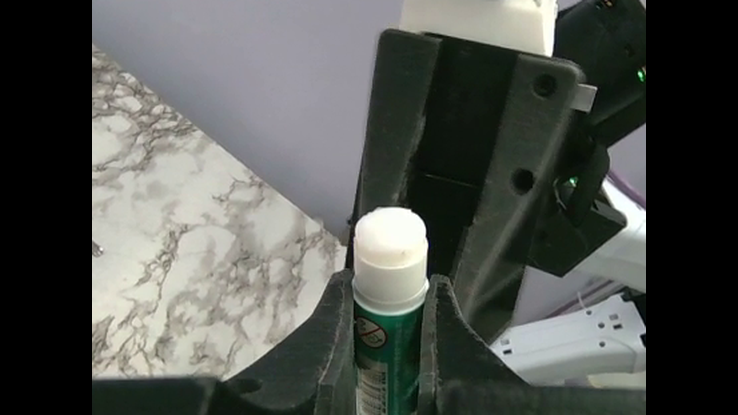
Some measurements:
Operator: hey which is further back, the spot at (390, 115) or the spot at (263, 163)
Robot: It's the spot at (263, 163).
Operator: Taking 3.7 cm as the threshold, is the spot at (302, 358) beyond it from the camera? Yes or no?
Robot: yes
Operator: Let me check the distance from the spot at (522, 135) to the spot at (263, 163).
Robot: Straight line: 62 cm.
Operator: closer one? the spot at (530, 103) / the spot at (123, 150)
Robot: That's the spot at (530, 103).
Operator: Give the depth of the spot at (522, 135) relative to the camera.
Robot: Estimated at 17 cm.
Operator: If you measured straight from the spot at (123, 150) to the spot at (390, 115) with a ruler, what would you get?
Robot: About 50 cm, straight-line.
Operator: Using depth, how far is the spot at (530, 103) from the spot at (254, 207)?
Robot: About 56 cm, straight-line.
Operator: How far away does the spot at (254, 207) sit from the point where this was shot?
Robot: 69 cm or so.
